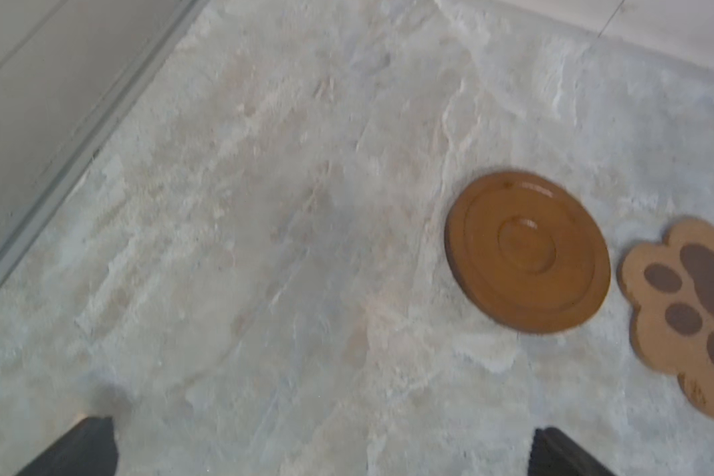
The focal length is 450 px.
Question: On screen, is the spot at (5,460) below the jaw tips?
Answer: Yes

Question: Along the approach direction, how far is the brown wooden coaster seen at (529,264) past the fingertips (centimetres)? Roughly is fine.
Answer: 18cm

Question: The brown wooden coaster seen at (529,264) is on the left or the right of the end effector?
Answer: Right

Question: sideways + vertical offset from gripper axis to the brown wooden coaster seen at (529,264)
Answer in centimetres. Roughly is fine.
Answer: Right 14cm, down 10cm

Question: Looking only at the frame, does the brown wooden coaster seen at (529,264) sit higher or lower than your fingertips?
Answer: Higher

